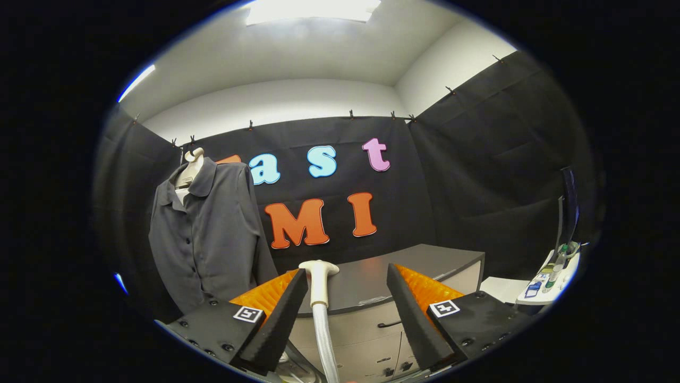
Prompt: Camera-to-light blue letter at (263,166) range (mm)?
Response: 1107 mm

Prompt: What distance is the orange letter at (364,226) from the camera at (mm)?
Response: 1147 mm

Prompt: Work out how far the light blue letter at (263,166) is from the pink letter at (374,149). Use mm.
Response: 843 mm

